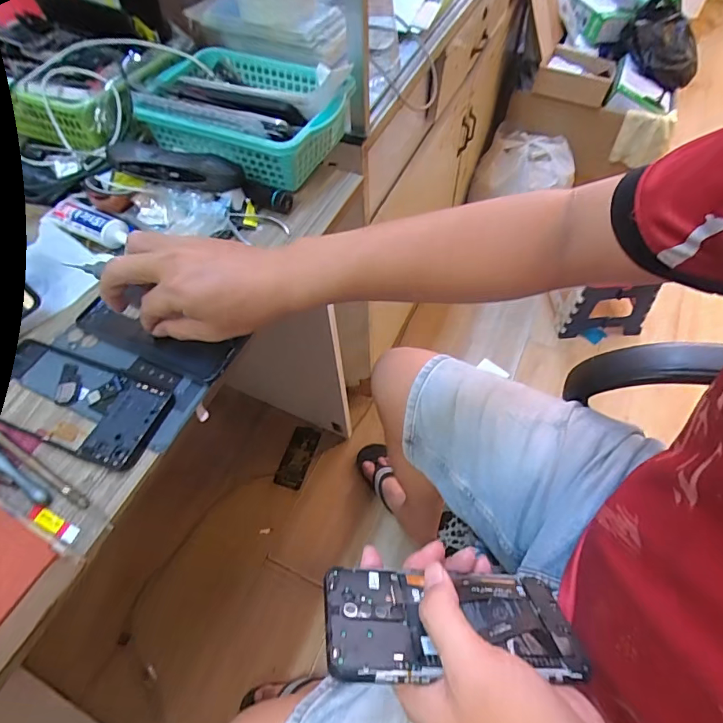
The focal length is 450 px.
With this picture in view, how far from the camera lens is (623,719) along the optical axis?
0.30m

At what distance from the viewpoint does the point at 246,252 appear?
0.37 m

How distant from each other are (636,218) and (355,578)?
307mm

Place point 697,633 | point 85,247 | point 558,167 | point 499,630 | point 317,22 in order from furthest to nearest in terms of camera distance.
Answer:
point 558,167 > point 317,22 > point 85,247 > point 499,630 > point 697,633

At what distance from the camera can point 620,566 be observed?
12.90 inches

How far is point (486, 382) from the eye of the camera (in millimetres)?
589

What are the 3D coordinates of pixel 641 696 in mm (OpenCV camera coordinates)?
(172, 206, 280)

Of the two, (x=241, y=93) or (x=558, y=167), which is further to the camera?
(x=558, y=167)

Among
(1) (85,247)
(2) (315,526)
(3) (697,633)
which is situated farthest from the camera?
(2) (315,526)

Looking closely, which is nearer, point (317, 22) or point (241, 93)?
point (241, 93)

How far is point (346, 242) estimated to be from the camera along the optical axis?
1.212ft

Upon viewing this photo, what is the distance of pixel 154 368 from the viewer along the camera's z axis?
1.335 feet

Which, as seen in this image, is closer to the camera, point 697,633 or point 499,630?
point 697,633

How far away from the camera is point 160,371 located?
1.331ft

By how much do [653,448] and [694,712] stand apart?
32.4cm

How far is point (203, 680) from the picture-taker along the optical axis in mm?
885

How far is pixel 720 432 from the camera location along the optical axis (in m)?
0.28

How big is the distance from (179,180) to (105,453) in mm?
296

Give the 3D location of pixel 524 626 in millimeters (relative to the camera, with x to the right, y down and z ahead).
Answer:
(103, 167, 287)

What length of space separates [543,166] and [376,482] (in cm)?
106.1

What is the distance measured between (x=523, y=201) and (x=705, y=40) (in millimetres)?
2579

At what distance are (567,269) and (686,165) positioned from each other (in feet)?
0.36

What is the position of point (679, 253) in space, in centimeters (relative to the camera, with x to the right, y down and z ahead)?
(20.8, -7.1, 29.8)
